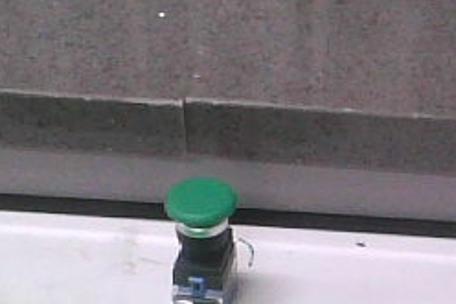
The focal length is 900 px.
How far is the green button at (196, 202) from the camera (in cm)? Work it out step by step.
Real size ≈ 3.7 cm
Edge pixels: (166, 202), (236, 202)
Size in the image = 236 - 166 = 70 px
Distance = focal length * real size / size in the image = 900 * 3.7 / 70 = 47.6 cm
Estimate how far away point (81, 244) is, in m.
0.567
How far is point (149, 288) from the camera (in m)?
0.537
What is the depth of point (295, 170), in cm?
56.4
